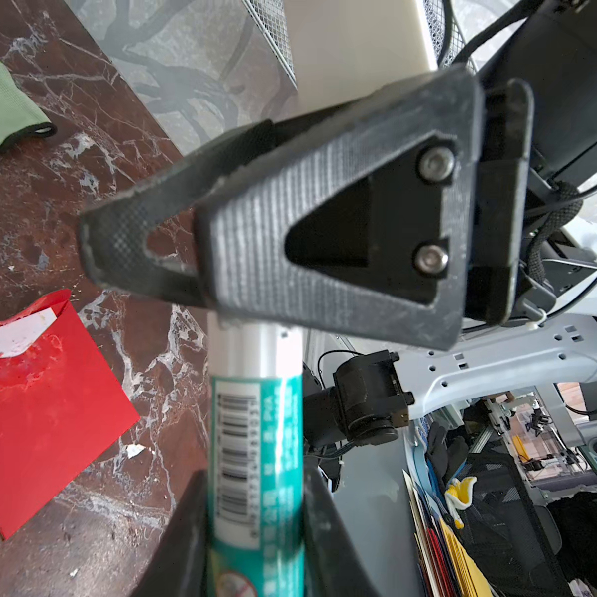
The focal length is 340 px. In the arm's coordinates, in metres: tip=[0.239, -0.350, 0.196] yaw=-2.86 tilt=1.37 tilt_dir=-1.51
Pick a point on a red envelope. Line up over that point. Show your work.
Red envelope: at (25, 415)
Going straight down, the gripper lands at: (3, 573)
Gap right in the picture ≈ -0.027 m (measured in the arm's xy plane; from this camera angle, the point appears right of the landing spot)
Gap up in the picture ≈ 0.073 m
Picture right, in the arm's axes = (cos(yaw), sin(yaw)) = (cos(-2.86), sin(-2.86)) = (-0.961, -0.278)
Picture up, in the arm's axes = (-sin(yaw), cos(yaw)) = (0.278, -0.961)
Move = gap right × picture right + gap up × picture up = -0.027 × (-0.961, -0.278) + 0.073 × (0.278, -0.961) = (0.046, -0.063) m
Goal = tip + move = (0.239, -0.350) + (0.046, -0.063) = (0.285, -0.413) m
Length of the move = √(0.046² + (-0.063)²) = 0.078 m
Lined up before the move (within 0.02 m)? 0.078 ≥ 0.02, so no
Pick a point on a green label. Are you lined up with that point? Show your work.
Green label: at (257, 407)
Going straight down, the gripper lands at: (3, 573)
Gap right in the picture ≈ -0.031 m (measured in the arm's xy plane; from this camera angle, the point appears right of the landing spot)
Gap up in the picture ≈ 0.000 m
Picture right, in the arm's axes = (cos(yaw), sin(yaw)) = (cos(-2.86), sin(-2.86)) = (-0.961, -0.278)
Picture up, in the arm's axes = (-sin(yaw), cos(yaw)) = (0.278, -0.961)
Move = gap right × picture right + gap up × picture up = -0.031 × (-0.961, -0.278) + 0.000 × (0.278, -0.961) = (0.030, 0.009) m
Goal = tip + move = (0.239, -0.350) + (0.030, 0.009) = (0.269, -0.341) m
Length of the move = √(0.030² + 0.009²) = 0.031 m
Lined up (within 0.02 m)? 0.031 ≥ 0.02, so no
